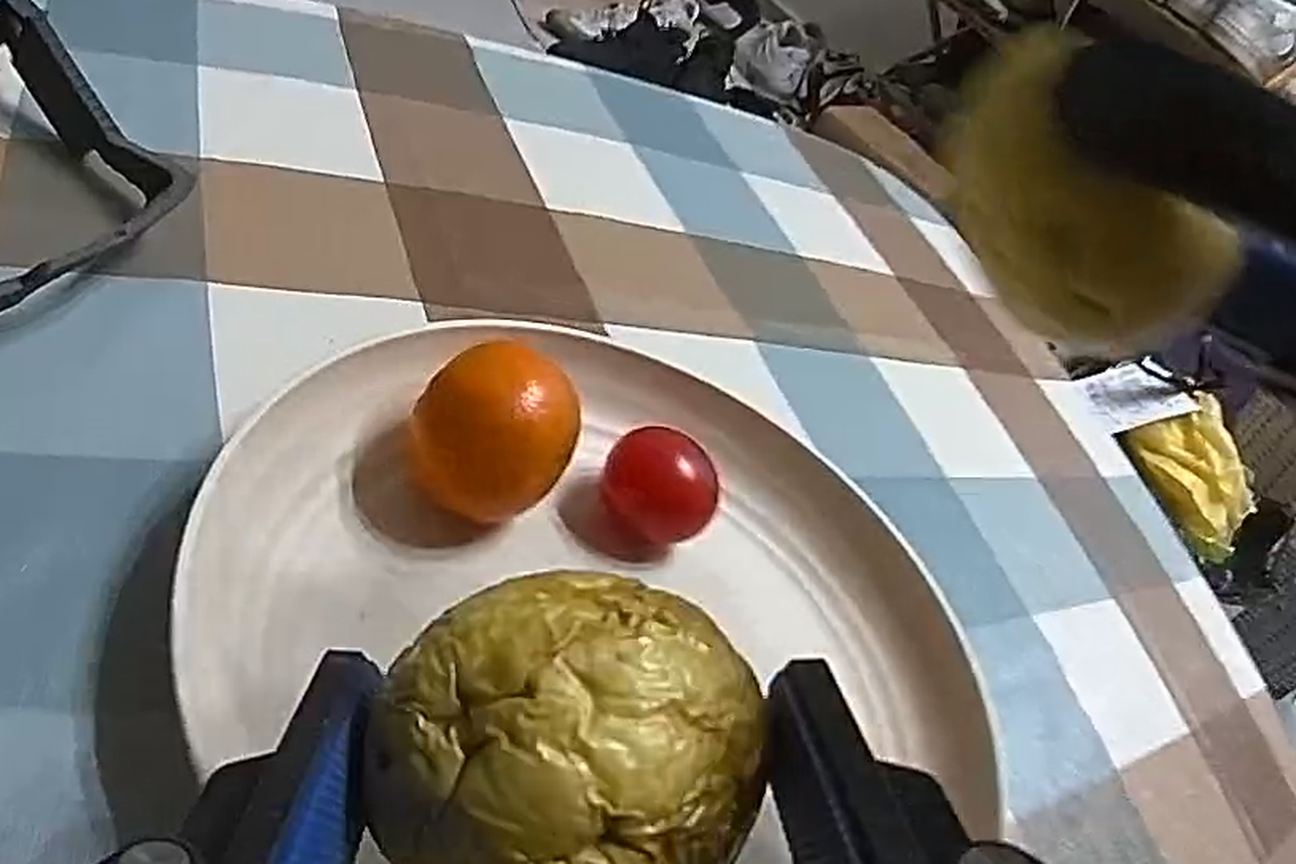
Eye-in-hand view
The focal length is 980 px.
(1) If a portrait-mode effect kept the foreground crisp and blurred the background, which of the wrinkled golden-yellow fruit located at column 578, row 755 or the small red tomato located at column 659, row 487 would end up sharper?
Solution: the wrinkled golden-yellow fruit
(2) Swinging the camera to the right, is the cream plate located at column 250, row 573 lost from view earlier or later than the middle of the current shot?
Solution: earlier
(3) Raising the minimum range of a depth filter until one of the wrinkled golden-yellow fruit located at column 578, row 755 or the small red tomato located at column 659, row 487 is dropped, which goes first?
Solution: the wrinkled golden-yellow fruit
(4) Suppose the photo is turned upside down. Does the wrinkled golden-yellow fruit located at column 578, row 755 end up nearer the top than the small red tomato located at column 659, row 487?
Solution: yes
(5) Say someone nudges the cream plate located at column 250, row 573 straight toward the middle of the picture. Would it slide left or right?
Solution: right
